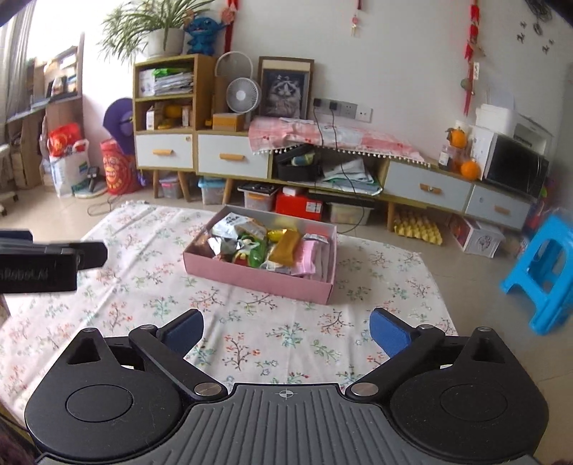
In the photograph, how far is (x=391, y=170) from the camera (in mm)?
1124

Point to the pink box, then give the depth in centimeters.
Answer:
(251,275), 41.6 centimeters

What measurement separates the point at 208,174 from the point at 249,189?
22.3 centimetres

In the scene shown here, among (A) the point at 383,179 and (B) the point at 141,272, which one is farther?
(A) the point at 383,179

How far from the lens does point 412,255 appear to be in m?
0.572

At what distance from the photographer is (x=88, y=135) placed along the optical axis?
145.9cm

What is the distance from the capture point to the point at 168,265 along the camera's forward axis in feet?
1.491

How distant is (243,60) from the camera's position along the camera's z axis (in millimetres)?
1135

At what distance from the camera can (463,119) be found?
1.134m

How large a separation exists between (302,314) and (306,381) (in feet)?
0.380

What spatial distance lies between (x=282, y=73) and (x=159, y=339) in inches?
56.00

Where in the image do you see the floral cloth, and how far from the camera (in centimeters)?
(143, 286), 40.1 centimeters

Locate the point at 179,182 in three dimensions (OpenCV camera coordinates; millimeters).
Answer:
(-587, -351, 1349)

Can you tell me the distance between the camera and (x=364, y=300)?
0.436 m

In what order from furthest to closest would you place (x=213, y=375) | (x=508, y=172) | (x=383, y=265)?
(x=508, y=172)
(x=383, y=265)
(x=213, y=375)

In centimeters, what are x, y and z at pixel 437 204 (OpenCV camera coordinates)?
(74.7, -20.8, 117.0)

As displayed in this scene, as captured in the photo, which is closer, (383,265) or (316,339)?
(316,339)

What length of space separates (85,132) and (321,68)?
1740 mm

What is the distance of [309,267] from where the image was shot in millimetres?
417

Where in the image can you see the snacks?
(265, 247)
